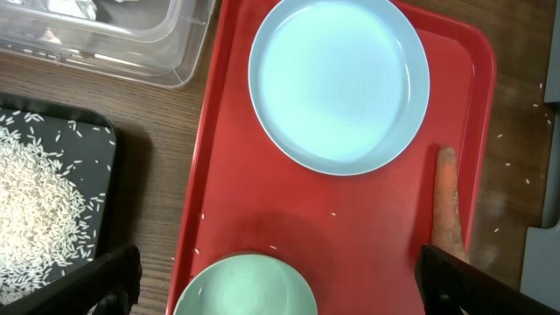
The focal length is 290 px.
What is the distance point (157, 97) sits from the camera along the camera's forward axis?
263mm

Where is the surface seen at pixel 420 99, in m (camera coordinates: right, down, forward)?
(0.144, -0.061, 0.292)

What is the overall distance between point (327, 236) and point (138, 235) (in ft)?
0.595

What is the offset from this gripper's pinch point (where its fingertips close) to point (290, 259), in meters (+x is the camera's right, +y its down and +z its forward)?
(0.010, 0.067, 0.188)

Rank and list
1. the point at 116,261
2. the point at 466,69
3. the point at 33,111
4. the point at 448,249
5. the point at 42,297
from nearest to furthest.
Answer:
1. the point at 42,297
2. the point at 116,261
3. the point at 33,111
4. the point at 448,249
5. the point at 466,69

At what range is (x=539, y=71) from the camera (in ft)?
1.116

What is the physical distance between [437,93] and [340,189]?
0.508 ft

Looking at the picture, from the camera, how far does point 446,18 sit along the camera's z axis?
29.9cm

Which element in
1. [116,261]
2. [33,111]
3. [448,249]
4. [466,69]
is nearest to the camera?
[116,261]

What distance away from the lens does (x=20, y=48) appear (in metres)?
0.240

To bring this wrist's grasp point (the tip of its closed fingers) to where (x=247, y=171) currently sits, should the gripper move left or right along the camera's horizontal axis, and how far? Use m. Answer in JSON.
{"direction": "left", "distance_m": 0.031}

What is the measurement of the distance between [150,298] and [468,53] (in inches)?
16.59

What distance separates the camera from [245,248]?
27.5cm

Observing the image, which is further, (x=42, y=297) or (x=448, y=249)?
(x=448, y=249)

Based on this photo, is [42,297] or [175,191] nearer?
[42,297]

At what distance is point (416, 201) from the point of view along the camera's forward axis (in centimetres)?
30.8

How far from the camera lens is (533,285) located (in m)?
0.324

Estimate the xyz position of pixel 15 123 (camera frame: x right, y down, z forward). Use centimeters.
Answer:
(-22.6, -3.0, 23.9)

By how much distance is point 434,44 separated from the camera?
312 millimetres

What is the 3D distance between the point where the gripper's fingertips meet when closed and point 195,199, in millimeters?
183

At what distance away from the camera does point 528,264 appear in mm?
332

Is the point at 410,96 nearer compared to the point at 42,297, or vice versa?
the point at 42,297

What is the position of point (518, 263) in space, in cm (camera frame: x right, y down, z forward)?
(28.5, 12.6, 33.6)

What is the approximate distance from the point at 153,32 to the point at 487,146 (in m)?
0.360

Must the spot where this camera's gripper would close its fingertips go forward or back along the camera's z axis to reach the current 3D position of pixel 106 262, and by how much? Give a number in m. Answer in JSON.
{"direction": "back", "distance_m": 0.017}

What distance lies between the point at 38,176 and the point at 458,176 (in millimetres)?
413

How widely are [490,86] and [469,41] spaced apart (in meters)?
0.055
